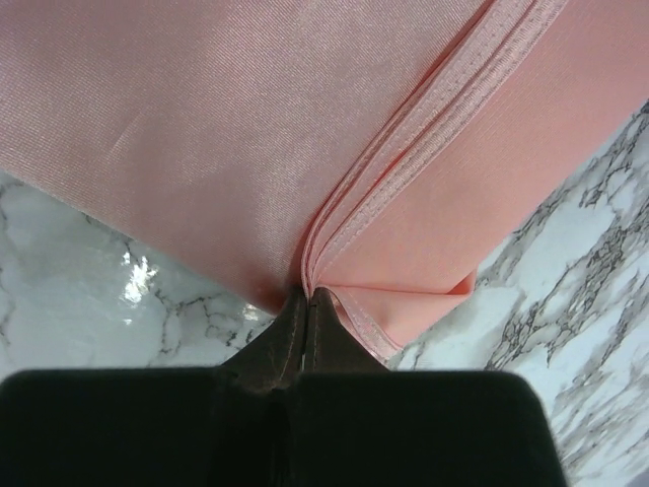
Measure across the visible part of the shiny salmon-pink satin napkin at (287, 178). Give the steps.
Actual size ≈ 18.8 cm
Edge pixels: (20, 178), (563, 178)
Size in pixels = 563 - 20 = 543 px
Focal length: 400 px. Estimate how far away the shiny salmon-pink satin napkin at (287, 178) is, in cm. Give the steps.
Depth = focal length × actual size / size in pixels = 400 × 18.8 / 543 = 13.8 cm
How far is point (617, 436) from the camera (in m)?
0.33
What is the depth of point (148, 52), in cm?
10.0
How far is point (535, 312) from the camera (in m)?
0.21
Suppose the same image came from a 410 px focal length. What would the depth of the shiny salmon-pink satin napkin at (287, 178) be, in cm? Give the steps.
Depth = focal length × actual size / size in pixels = 410 × 18.8 / 543 = 14.2 cm
